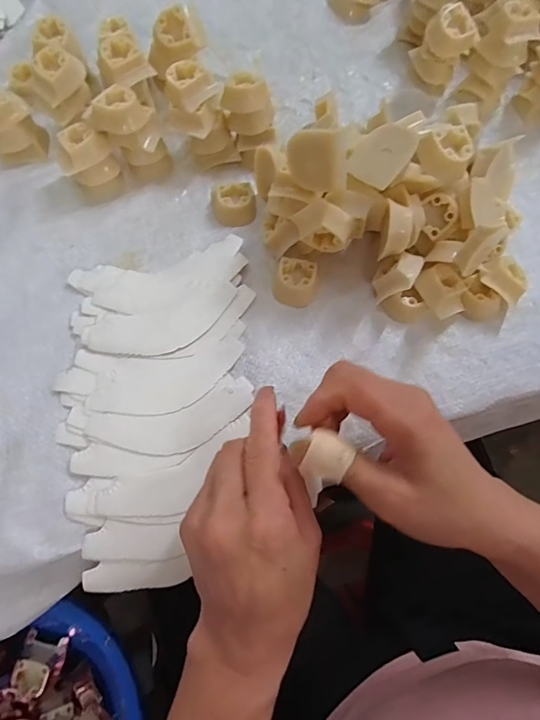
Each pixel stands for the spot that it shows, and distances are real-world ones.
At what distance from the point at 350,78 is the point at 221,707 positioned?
535 millimetres

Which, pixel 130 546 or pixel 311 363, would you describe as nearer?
pixel 130 546

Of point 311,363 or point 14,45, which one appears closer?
point 311,363

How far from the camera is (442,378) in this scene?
13.56 inches

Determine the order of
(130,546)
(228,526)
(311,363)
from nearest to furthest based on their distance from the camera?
1. (228,526)
2. (130,546)
3. (311,363)

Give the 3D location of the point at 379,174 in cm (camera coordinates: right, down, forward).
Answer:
(7.8, -13.2, 31.1)

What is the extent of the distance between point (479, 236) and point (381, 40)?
0.325 m

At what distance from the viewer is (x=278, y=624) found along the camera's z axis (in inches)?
8.30

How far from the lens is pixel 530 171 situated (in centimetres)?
42.2

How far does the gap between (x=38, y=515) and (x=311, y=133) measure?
31.2 cm

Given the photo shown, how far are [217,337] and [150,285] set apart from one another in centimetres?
7.2

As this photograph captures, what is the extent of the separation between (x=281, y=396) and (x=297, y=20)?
440 mm

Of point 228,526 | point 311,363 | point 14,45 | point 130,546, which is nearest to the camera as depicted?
point 228,526

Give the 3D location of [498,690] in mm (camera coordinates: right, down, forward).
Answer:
(140, 203, 267)

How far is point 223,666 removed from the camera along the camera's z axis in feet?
0.708

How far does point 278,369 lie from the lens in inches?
13.40

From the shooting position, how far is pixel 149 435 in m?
0.309

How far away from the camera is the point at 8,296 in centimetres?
35.2

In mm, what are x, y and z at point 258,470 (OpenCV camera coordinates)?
(-6, 55, 217)

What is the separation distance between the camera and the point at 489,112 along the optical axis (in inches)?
17.71

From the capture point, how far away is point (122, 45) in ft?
1.228

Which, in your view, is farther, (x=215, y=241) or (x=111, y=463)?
(x=215, y=241)

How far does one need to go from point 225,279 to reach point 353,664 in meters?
0.427
